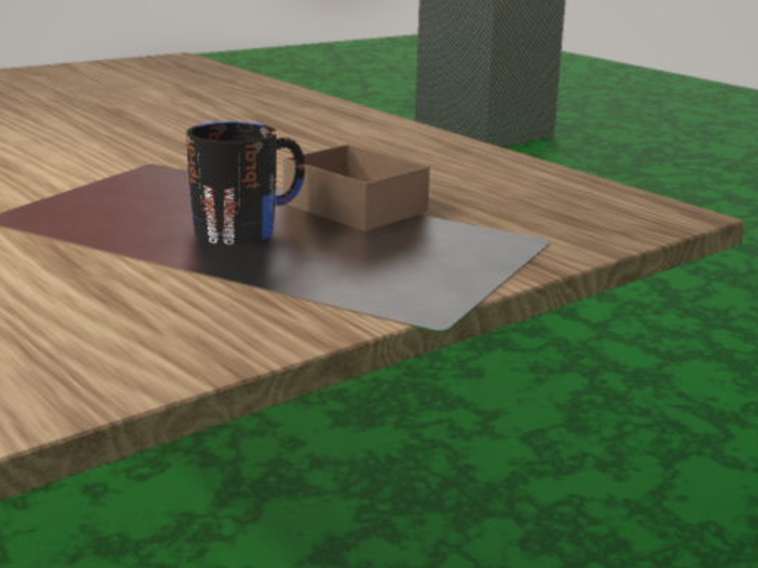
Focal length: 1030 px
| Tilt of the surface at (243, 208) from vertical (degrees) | 3 |
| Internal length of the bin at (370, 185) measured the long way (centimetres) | 11.5 |
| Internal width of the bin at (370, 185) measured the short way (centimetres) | 8.8 |
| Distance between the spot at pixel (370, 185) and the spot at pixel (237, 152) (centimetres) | 13.7 |
